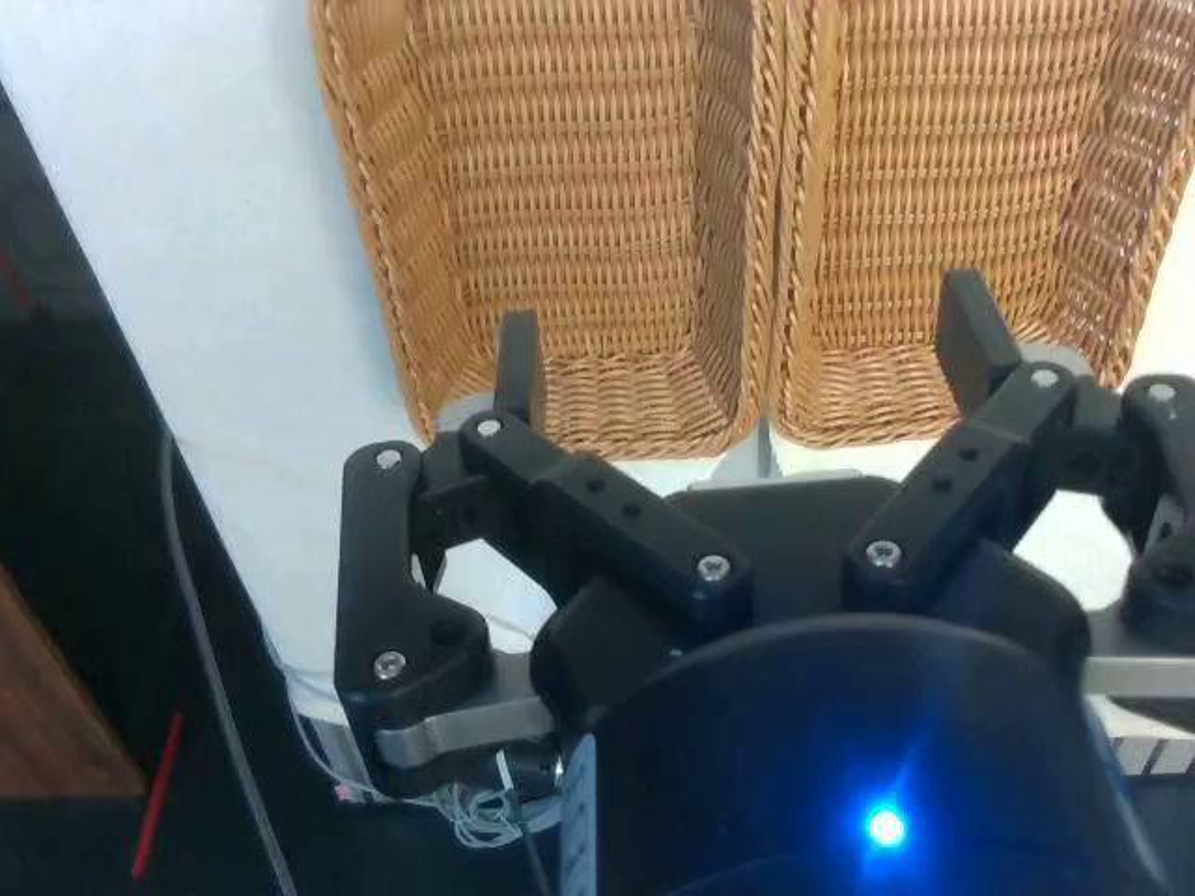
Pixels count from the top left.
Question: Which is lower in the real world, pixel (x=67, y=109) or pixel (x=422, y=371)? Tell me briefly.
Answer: Pixel (x=67, y=109) is lower.

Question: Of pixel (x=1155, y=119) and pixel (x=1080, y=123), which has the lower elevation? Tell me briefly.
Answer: It's pixel (x=1080, y=123).

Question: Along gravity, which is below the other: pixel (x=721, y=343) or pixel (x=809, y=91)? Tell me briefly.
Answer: It's pixel (x=721, y=343).

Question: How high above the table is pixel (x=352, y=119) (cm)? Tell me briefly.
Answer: It's 6.4 cm up.

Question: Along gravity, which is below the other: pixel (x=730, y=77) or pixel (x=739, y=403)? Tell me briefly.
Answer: Pixel (x=730, y=77) is lower.

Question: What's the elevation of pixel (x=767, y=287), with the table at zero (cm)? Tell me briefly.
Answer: Its height is 5.9 cm.

